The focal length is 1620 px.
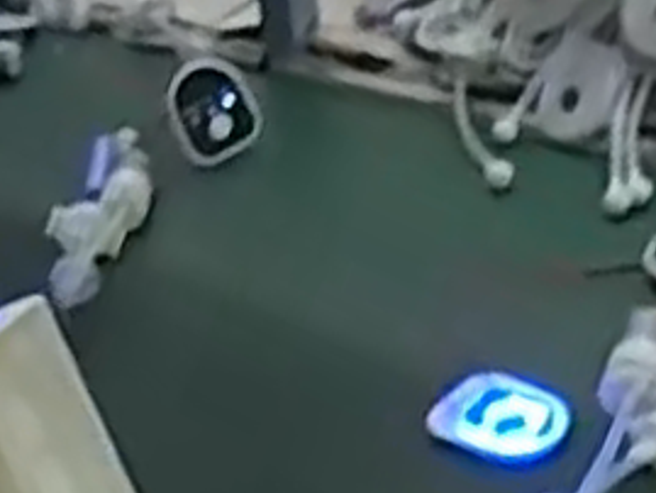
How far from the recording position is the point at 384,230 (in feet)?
2.84

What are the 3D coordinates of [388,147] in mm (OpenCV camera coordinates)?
(35, -57, 944)

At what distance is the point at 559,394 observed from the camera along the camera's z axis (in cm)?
72.8

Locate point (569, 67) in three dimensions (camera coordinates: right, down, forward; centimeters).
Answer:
(13.7, -10.2, 94.1)

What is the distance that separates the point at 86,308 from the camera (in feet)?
2.60

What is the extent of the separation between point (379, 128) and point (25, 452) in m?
0.51

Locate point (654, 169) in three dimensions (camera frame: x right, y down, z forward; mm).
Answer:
(172, -40, 876)

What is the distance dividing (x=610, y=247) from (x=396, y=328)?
4.97 inches

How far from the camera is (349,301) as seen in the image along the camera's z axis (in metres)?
0.80

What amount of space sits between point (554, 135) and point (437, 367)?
227mm

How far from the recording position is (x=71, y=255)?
32.82 inches

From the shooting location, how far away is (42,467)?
1.611ft

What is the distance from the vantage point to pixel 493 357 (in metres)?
0.76

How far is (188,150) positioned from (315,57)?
0.497ft

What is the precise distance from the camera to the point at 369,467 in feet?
2.23

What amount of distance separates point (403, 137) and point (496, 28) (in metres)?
0.10

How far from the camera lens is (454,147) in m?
0.93
